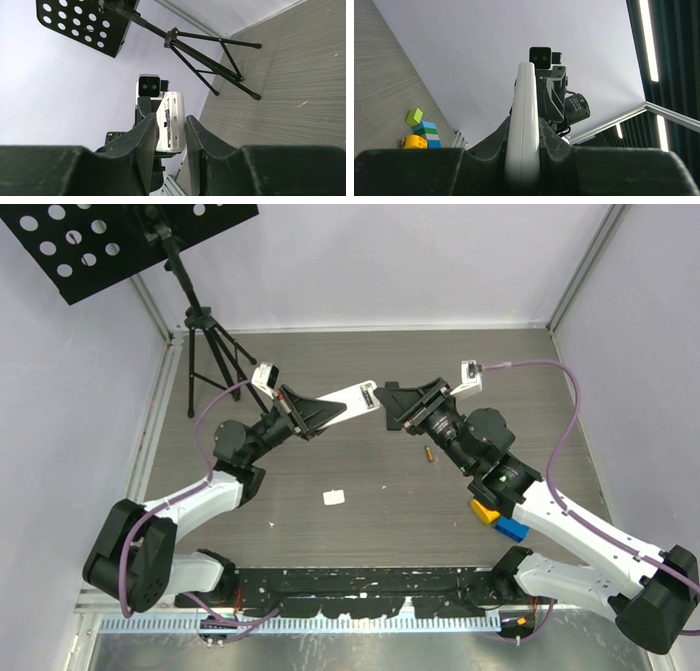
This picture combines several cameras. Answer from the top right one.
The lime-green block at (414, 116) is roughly 4.0 cm across.
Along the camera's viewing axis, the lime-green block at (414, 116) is 50.3 cm out.
